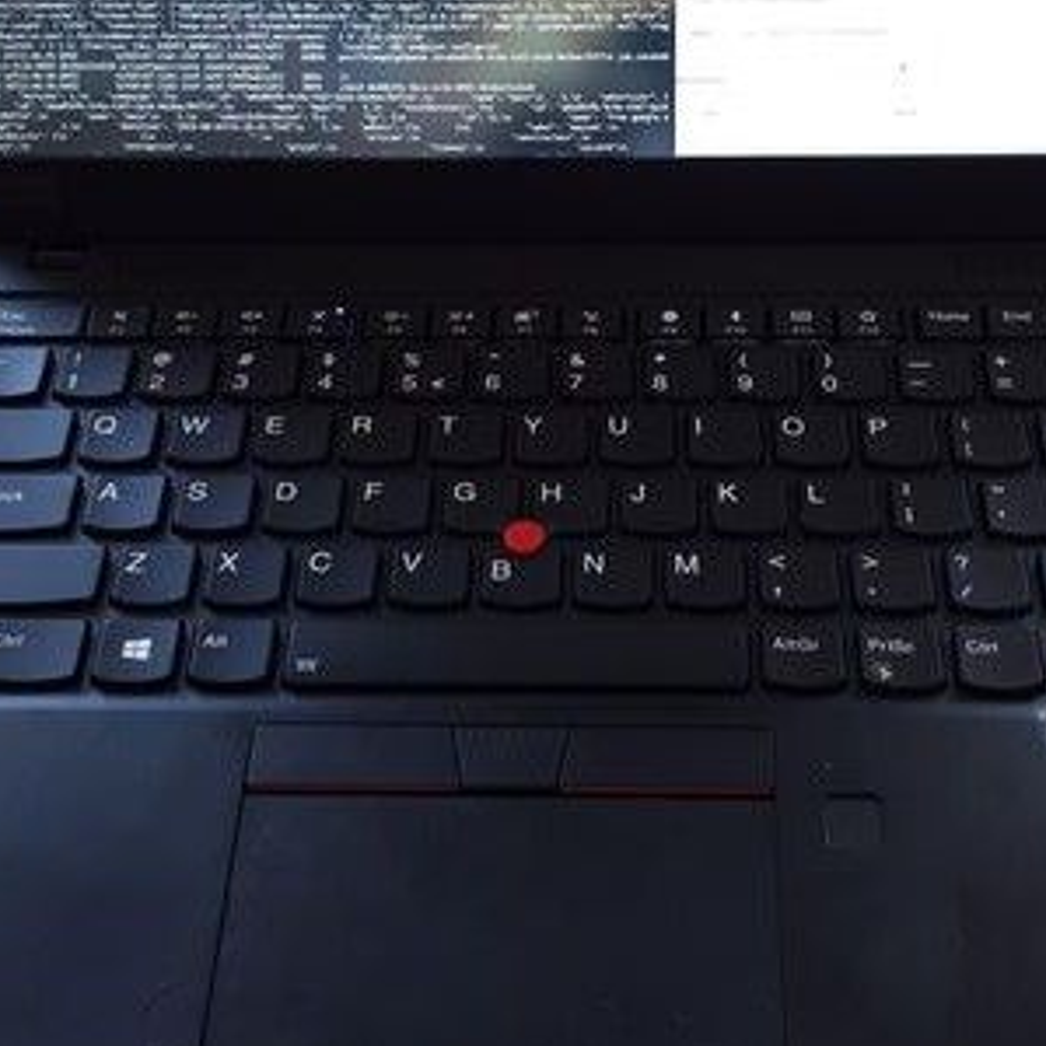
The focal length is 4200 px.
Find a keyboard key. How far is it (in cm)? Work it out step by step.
Position in the image: (523, 655)
Edge pixels: (288, 655), (746, 655)
Apparent size = 746 - 288 = 458 px
Physical size ~ 9.6 cm
Depth = focal length * physical size / apparent size = 4200 * 9.6 / 458 = 88.0 cm
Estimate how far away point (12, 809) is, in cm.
85.5
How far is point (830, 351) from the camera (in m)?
0.936
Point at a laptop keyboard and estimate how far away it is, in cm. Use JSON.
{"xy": [610, 509], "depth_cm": 90.4}
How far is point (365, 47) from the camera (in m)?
0.966
